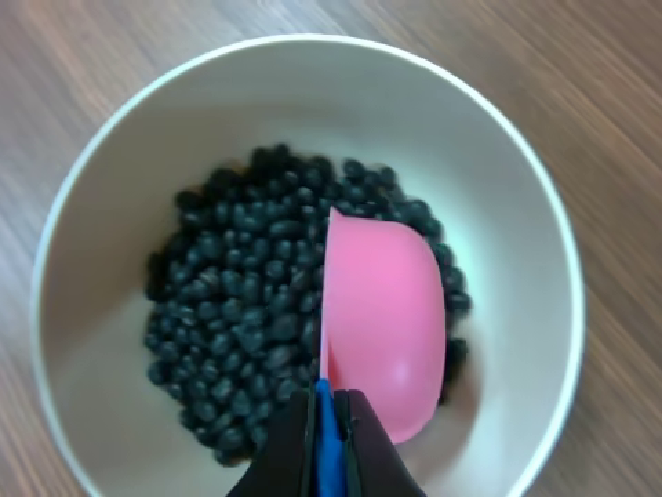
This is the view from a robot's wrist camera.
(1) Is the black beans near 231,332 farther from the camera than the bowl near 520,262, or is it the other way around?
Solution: Checking the black beans near 231,332 against the bowl near 520,262, the farther from the camera turns out to be the black beans.
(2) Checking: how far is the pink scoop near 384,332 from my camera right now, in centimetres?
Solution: From the viewpoint of this photo, the pink scoop near 384,332 is 12.2 cm away.
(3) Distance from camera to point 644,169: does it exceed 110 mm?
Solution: Yep.
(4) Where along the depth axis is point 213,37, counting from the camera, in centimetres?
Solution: The z-distance from the camera to point 213,37 is 26.5 cm.
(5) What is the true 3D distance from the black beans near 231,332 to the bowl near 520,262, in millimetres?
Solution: From the black beans near 231,332 to the bowl near 520,262 it is 111 mm.
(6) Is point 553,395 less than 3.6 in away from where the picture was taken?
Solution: Nope.
